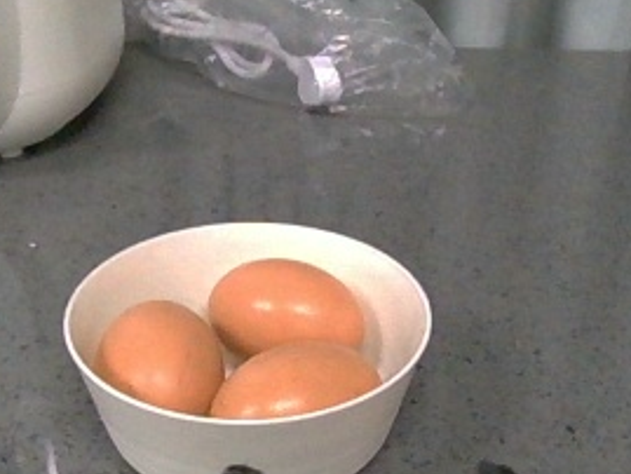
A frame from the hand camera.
**Question:** Estimate how far from the lens the white bowl at 249,423 is. Use meters.
**Answer:** Estimated at 0.253 m.

**Question:** depth check: the spot at 381,202 beyond the spot at 151,444?
**Answer:** yes

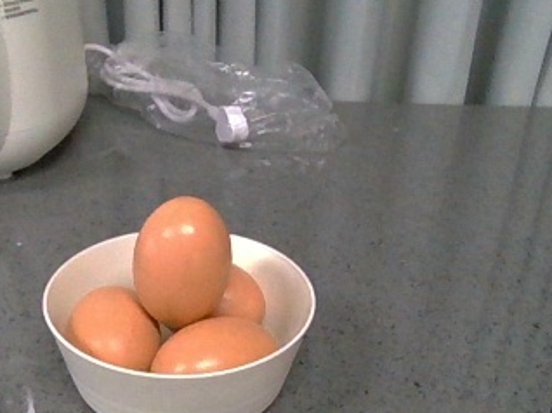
**Question:** Estimate how far from the lens the egg at 184,259 is. Use meters.
**Answer:** Estimated at 0.281 m.

**Question:** depth check: the spot at 283,66 beyond the white bowl at 181,401?
**Answer:** yes

